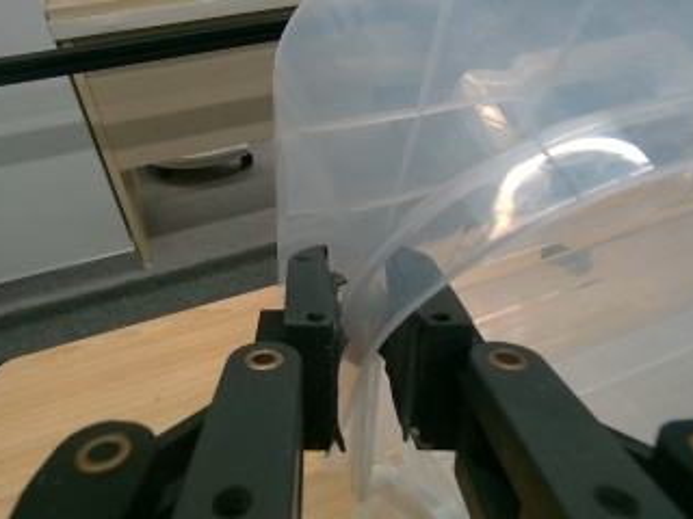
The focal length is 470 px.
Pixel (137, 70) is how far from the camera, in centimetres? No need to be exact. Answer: ~115 centimetres.
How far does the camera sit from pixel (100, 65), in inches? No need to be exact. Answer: ~32 inches.
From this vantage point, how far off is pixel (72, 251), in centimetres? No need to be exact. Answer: ~131 centimetres.
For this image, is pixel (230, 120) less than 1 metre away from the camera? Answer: No.
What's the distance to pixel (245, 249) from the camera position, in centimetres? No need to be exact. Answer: ~148 centimetres.
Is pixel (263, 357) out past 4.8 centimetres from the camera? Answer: Yes.
